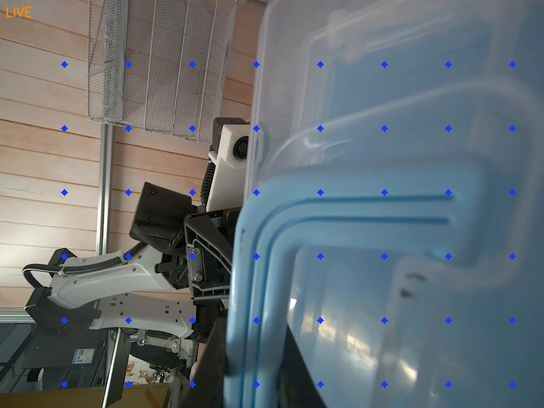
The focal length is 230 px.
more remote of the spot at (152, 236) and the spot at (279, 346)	spot at (152, 236)
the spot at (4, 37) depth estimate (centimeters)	48
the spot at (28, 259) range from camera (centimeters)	62
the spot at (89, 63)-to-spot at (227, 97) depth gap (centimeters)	23
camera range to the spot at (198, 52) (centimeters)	60
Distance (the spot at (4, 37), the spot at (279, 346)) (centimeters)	89
